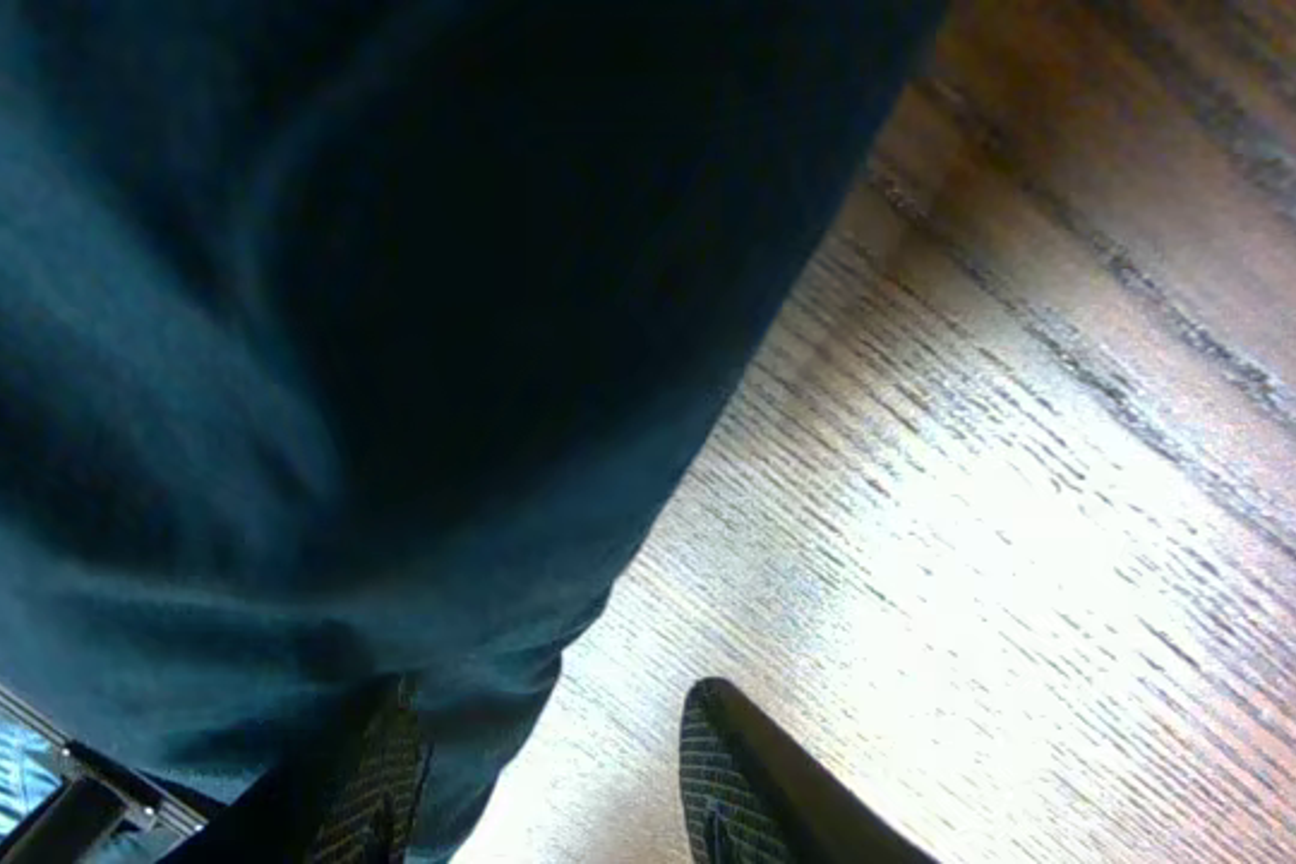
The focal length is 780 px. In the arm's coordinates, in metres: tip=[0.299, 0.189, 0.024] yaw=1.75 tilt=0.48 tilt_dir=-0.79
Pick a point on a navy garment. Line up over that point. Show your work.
Navy garment: pixel (289, 284)
Spot straight below the gripper: (628, 539)
Offset right in the picture ≈ -0.039 m
Offset up in the picture ≈ 0.042 m
Picture right, in the arm's axes = (cos(yaw), sin(yaw)) = (cos(1.75), sin(1.75)) = (-0.178, 0.984)
Picture up, in the arm's axes = (-sin(yaw), cos(yaw)) = (-0.984, -0.178)
Move = offset right × picture right + offset up × picture up = -0.039 × (-0.178, 0.984) + 0.042 × (-0.984, -0.178) = (-0.034, -0.046) m
New position = tip + move = (0.299, 0.189) + (-0.034, -0.046) = (0.265, 0.143) m
Length of the move = √((-0.034)² + (-0.046)²) = 0.057 m
Lined up to begin with (within 0.02 m)? 0.057 ≥ 0.02, so no
